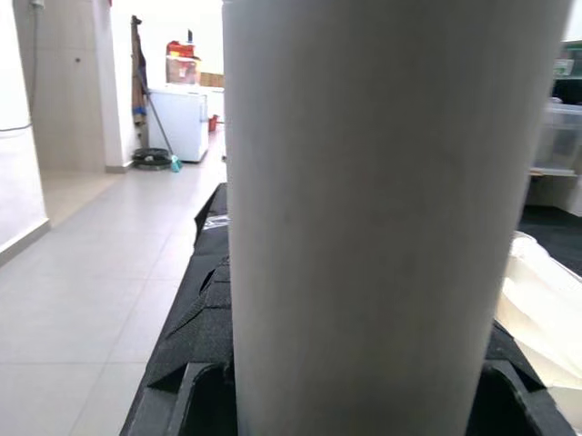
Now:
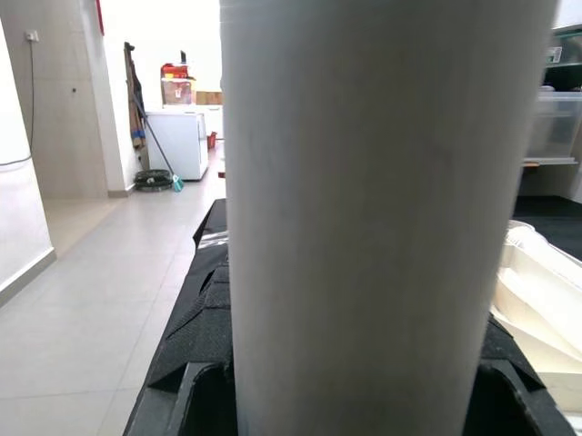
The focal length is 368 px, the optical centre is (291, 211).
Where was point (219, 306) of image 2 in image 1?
on the gripper
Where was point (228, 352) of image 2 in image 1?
on the gripper
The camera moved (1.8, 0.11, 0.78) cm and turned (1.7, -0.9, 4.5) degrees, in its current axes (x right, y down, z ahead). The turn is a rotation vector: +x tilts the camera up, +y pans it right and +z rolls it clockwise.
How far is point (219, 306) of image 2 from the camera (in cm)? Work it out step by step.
In image 1: it moves with the camera, so can't triangulate
Estimated depth ≈ 7.3 cm
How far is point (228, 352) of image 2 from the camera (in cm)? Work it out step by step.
In image 1: it moves with the camera, so can't triangulate
Estimated depth ≈ 6.2 cm
